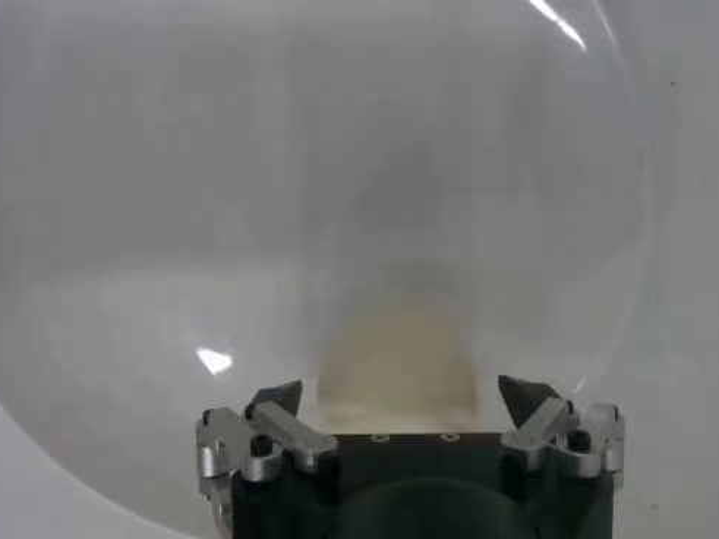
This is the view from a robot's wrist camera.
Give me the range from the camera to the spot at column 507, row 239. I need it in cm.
24.1 centimeters
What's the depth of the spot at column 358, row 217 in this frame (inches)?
9.2 inches
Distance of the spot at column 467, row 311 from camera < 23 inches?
yes
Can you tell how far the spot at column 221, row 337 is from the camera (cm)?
23.1 centimeters
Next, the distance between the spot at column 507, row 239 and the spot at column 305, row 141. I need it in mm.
110 millimeters
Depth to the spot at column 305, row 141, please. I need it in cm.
22.6 centimeters
